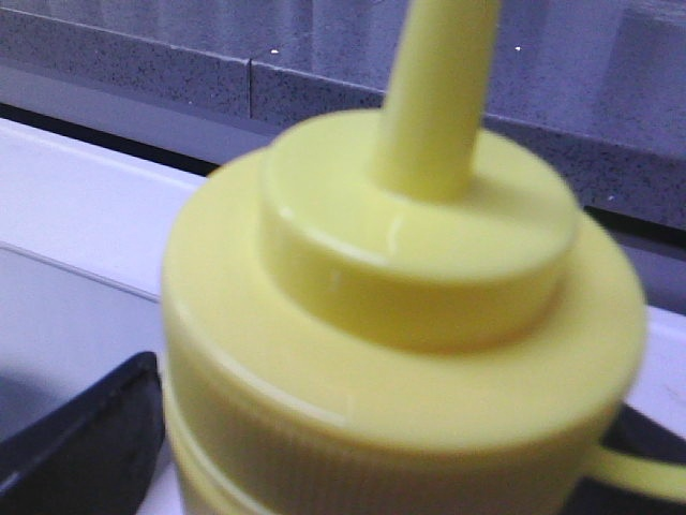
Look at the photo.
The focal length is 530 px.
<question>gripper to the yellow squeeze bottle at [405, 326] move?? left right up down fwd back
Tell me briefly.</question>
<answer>4 mm to the right, 43 mm up and 49 mm back, gripper frame.</answer>
